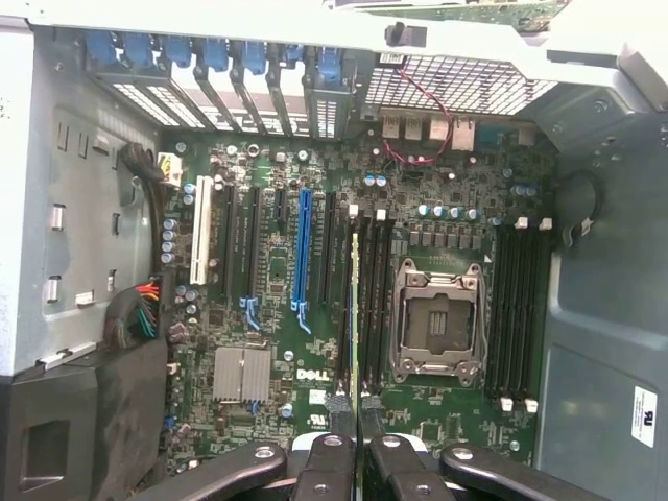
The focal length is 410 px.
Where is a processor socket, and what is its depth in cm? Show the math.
Pixel: (436, 307)
Edge pixels: (435, 373), (441, 273)
Size in the image = √((441 - 435)² + (373 - 273)²) = 100 px
Real size ≈ 8.2 cm
Distance from the camera = focal length × real size / size in the image = 410 × 8.2 / 100 = 33.6 cm
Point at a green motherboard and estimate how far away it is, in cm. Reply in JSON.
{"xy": [495, 185], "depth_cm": 33.9}
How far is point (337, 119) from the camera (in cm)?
27.8
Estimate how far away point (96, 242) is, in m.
0.254
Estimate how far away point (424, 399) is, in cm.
34.0
